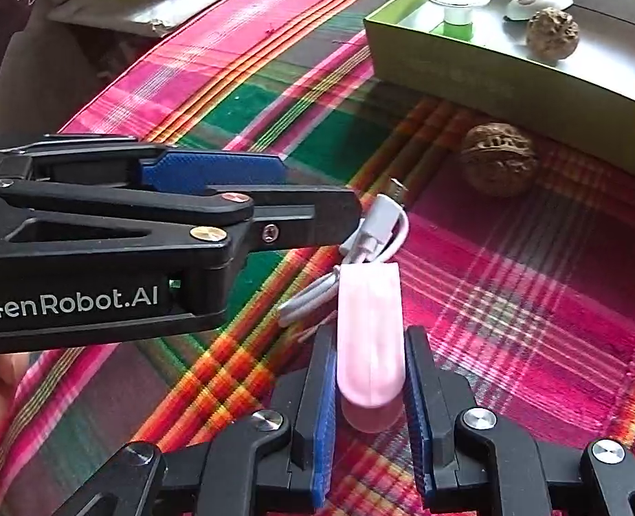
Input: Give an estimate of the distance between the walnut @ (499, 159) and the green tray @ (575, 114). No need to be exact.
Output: 43 millimetres
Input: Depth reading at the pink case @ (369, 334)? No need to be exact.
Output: 110 millimetres
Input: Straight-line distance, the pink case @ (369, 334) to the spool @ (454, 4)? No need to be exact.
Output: 168 millimetres
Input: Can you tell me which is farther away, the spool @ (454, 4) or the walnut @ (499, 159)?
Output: the spool
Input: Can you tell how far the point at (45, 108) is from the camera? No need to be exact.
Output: 866 millimetres
